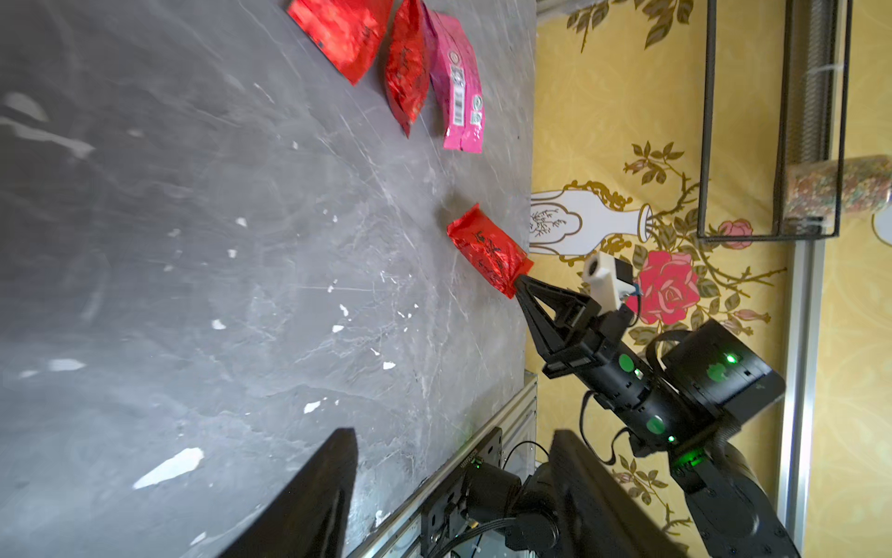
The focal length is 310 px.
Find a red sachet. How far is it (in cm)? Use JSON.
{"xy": [481, 241], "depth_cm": 32.5}
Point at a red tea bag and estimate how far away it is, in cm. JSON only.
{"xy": [407, 74], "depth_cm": 24.6}
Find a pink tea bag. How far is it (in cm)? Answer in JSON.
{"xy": [453, 59], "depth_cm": 30.3}
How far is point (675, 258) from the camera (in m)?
0.552
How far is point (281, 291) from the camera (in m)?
0.203
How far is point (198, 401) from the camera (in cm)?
16.7
